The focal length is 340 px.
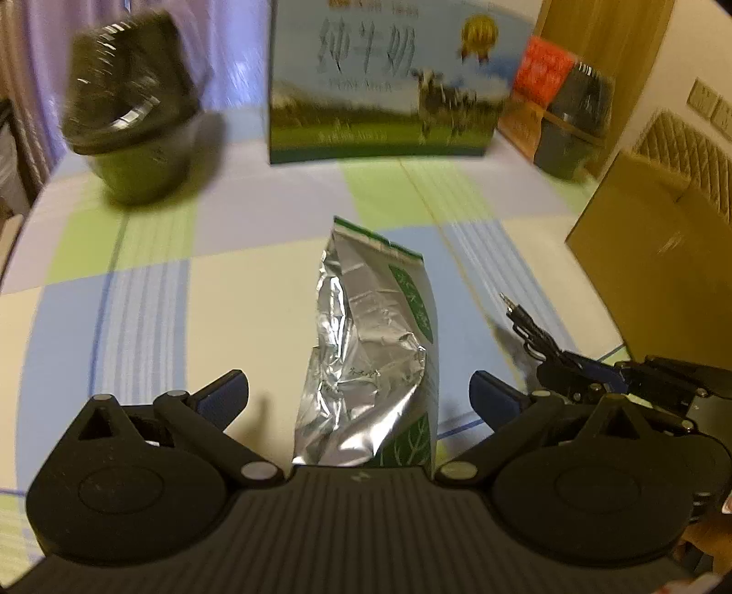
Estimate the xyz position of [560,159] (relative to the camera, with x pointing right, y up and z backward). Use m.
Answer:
(0.277, 0.182, -0.389)

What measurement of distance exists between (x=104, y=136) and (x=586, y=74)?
0.516 metres

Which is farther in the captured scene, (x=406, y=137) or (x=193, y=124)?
(x=406, y=137)

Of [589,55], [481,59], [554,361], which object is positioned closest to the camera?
[554,361]

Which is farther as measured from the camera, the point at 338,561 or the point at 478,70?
the point at 478,70

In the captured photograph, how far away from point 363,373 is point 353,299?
0.140 ft

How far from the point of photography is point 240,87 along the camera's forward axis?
1016 millimetres

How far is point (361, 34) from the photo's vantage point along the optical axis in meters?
0.235

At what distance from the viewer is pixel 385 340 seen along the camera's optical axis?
6.87 inches

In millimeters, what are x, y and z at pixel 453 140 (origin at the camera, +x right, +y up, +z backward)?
(110, 178, -364)

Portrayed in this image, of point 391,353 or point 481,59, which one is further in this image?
point 481,59

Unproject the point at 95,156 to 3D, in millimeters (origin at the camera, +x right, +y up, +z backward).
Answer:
(-209, 106, -194)

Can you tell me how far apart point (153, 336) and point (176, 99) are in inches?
7.08

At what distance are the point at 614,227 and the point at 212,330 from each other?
0.351m

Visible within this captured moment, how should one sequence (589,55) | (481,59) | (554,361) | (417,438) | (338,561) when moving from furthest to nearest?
(589,55)
(481,59)
(554,361)
(417,438)
(338,561)

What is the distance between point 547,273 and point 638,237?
0.100 m

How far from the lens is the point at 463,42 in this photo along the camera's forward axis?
0.854 ft

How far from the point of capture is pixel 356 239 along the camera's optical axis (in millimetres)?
215

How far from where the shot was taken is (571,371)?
0.584 ft

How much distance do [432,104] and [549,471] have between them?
13.91 inches

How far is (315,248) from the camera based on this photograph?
26.5 centimetres

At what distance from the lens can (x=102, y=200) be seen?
263 mm

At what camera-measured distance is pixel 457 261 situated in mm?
281
